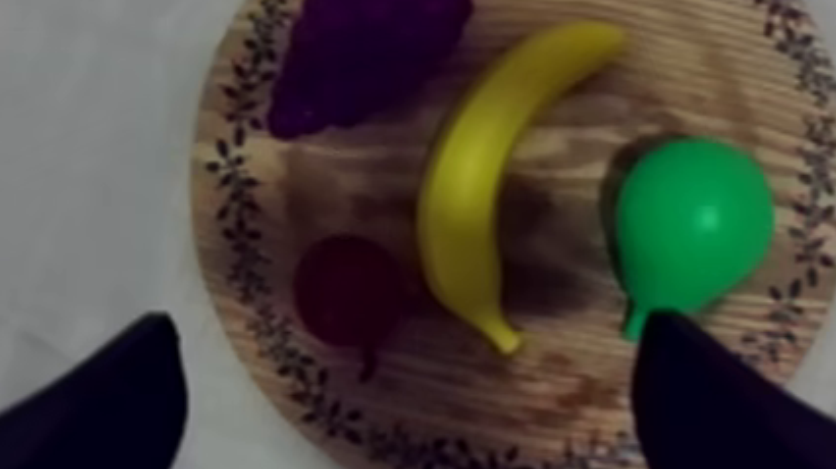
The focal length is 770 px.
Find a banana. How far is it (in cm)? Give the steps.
Position in the image: (566, 50)
Opposite edges: (453, 313), (551, 27)
Size in the image = √((551 - 453)² + (313 - 27)²) = 302 px
Real size ≈ 12.7 cm
Depth = focal length · real size / size in the image = 770 · 12.7 / 302 = 32.4 cm
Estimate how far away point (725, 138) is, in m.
0.33
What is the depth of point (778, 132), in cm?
32.1
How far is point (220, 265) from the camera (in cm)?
34.5
